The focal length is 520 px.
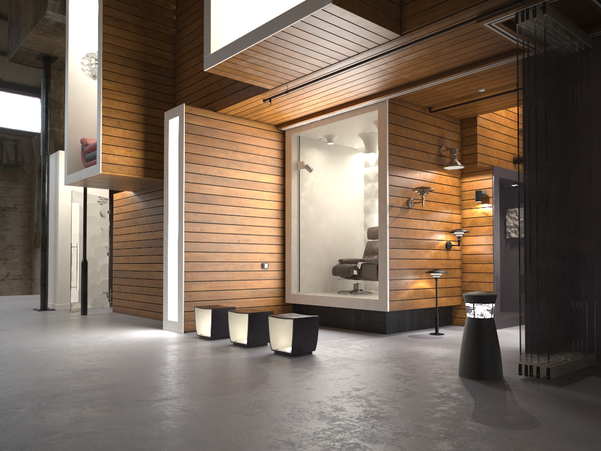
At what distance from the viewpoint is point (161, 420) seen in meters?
3.07

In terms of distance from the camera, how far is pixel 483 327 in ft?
13.8

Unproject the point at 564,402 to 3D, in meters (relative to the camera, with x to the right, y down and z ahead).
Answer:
(1.77, 1.01, 3.47)

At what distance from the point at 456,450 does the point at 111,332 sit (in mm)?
5524

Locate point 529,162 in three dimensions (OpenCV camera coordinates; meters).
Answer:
(1.84, -0.72, 4.18)

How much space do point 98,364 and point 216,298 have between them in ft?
8.67

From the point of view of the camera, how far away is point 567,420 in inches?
121

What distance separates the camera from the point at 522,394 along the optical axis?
367 centimetres

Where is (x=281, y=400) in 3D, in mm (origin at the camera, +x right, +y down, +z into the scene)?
(-130, 1010, 3532)

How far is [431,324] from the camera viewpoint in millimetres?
7463

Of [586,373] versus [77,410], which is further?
[586,373]

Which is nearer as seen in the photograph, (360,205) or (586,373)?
(586,373)

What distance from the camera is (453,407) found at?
3344 millimetres

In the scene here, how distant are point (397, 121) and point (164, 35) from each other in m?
4.01

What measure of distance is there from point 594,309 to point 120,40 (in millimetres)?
7068

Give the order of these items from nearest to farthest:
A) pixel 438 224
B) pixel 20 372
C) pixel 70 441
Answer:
pixel 70 441 < pixel 20 372 < pixel 438 224

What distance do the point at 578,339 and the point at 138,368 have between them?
3824 millimetres

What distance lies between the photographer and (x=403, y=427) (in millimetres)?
2948

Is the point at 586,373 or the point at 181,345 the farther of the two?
the point at 181,345

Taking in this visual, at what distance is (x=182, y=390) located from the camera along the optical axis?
3.81 meters

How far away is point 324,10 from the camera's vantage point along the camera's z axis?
4.39 metres

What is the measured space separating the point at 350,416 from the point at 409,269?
13.0 feet

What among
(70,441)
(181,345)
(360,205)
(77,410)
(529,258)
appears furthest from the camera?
(360,205)
